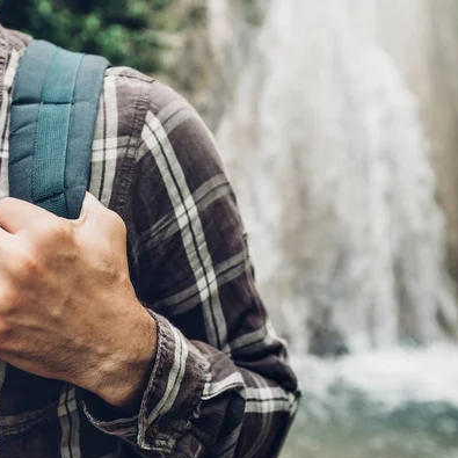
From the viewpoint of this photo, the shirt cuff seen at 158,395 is 639 millimeters away.
